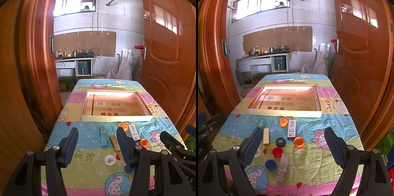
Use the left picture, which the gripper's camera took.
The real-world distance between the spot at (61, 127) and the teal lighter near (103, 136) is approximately 16.2 cm.
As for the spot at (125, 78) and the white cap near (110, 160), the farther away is the spot at (125, 78).
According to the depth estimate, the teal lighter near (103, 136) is 29.5 cm from the camera.
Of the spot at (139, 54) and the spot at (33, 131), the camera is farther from the spot at (139, 54).
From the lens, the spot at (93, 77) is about 200.7 cm away.
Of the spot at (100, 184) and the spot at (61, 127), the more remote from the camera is the spot at (61, 127).
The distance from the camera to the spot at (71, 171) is 18.2 cm.
